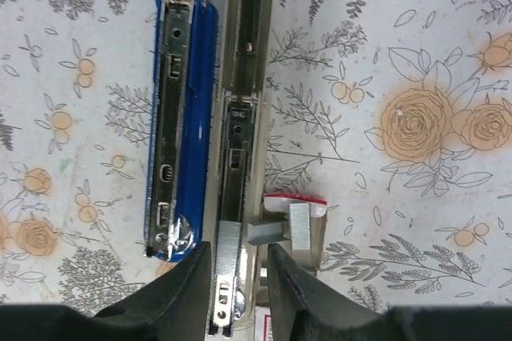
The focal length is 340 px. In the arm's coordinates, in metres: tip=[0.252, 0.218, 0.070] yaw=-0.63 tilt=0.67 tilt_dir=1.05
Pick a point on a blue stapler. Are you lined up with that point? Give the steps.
Blue stapler: at (186, 21)
Where the gripper would land if it went straight down: (245, 228)
Offset right in the picture ≈ -0.028 m
Offset up in the picture ≈ 0.106 m
Picture right, in the arm's axes = (cos(yaw), sin(yaw)) = (cos(-0.63), sin(-0.63)) = (0.808, -0.589)
Picture up, in the arm's axes = (-sin(yaw), cos(yaw)) = (0.589, 0.808)
Move = offset right × picture right + offset up × picture up = -0.028 × (0.808, -0.589) + 0.106 × (0.589, 0.808) = (0.040, 0.102) m
Target = tip + move = (0.252, 0.218) + (0.040, 0.102) = (0.292, 0.320) m
Distance to move = √(0.040² + 0.102²) = 0.110 m
Lined up (within 0.02 m)? 0.110 ≥ 0.02, so no
